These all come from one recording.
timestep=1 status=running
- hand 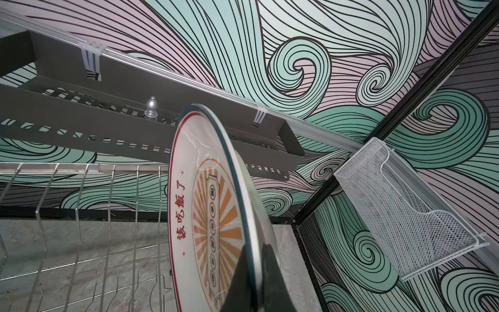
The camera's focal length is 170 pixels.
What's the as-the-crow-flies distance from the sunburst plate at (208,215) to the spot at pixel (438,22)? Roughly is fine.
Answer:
566 mm
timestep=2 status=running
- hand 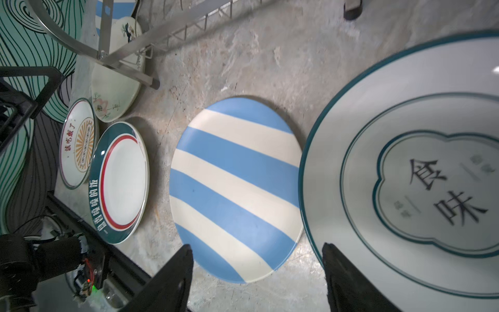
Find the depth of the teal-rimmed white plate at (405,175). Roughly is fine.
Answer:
143 mm
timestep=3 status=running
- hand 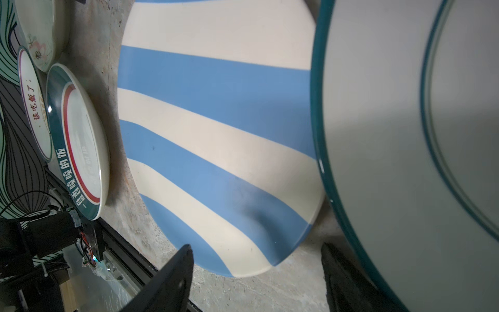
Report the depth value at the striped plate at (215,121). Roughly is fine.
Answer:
122 mm
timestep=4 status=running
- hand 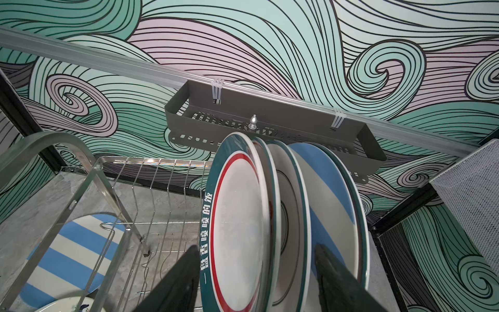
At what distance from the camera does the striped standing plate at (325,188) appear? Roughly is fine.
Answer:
168 mm
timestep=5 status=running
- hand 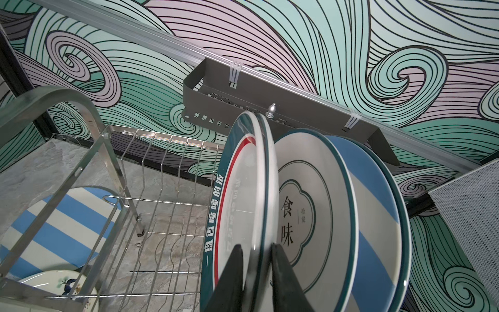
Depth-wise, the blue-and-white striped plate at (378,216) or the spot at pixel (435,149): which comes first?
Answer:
the blue-and-white striped plate at (378,216)
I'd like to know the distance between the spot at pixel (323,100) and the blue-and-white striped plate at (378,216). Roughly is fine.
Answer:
302 mm
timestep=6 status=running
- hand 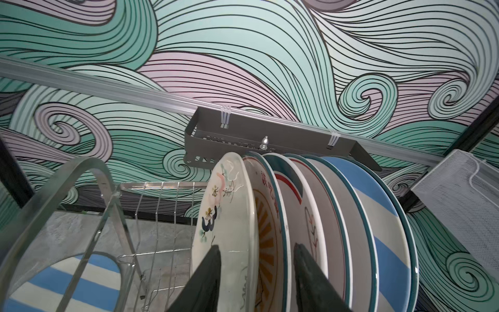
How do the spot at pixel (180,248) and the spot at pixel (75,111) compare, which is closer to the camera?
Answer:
the spot at pixel (75,111)
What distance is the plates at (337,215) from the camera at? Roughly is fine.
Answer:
137 mm
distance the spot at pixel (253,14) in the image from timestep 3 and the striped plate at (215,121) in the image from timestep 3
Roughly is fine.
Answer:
62 mm
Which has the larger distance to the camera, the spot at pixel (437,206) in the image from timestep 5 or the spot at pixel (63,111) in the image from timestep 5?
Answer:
the spot at pixel (63,111) in the image from timestep 5
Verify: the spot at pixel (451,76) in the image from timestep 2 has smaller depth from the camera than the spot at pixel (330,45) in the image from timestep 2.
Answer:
yes
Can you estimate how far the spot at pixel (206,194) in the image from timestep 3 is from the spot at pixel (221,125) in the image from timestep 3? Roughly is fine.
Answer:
54 mm
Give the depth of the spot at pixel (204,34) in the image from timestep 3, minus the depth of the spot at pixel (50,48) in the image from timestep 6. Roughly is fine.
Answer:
-230 mm
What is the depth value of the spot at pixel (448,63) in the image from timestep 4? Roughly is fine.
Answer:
336 mm
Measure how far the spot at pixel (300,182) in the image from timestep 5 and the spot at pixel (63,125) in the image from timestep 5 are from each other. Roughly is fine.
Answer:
780 mm
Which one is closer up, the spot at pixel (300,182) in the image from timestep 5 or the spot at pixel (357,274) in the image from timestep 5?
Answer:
the spot at pixel (357,274) in the image from timestep 5
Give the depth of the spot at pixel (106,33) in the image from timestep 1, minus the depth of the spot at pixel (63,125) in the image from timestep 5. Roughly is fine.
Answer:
-304 mm
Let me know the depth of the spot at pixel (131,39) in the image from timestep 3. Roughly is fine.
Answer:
153 mm
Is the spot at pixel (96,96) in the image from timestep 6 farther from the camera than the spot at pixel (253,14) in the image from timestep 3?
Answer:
yes
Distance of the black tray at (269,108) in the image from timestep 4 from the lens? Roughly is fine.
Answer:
390 mm
